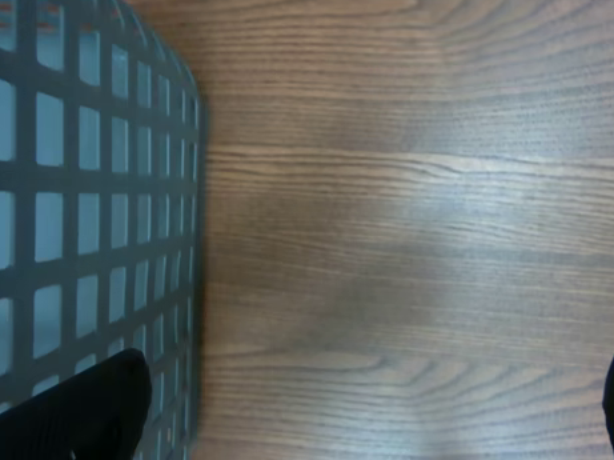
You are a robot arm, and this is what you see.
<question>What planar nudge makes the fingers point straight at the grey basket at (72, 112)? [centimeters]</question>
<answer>Left: 13.2 centimetres and up: 3.2 centimetres.</answer>
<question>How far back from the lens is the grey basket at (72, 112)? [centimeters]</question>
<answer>19.0 centimetres.</answer>
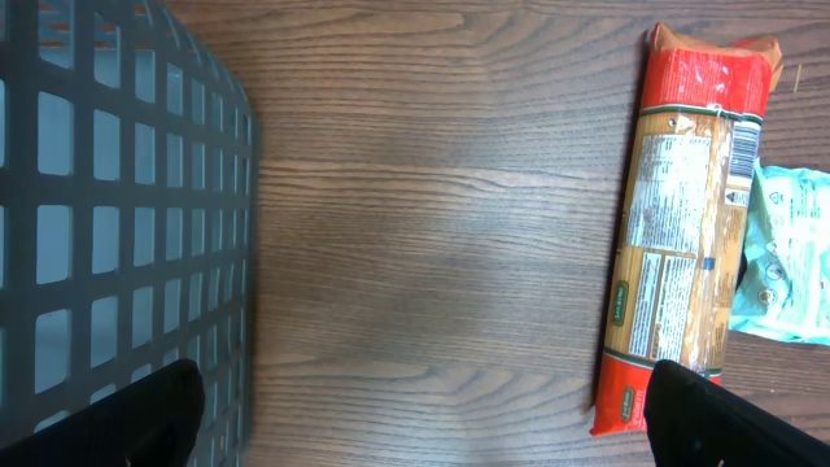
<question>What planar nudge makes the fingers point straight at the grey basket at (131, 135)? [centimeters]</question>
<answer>Left: 13.1 centimetres and up: 2.9 centimetres.</answer>
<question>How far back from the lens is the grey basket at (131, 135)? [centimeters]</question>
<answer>19.3 centimetres.</answer>
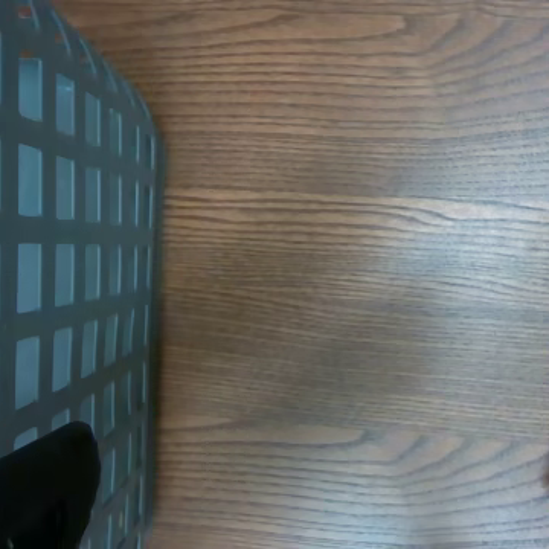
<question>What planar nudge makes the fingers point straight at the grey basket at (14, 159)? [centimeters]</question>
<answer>Left: 13.2 centimetres and up: 2.9 centimetres.</answer>
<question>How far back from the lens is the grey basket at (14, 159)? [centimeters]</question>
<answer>19.3 centimetres.</answer>
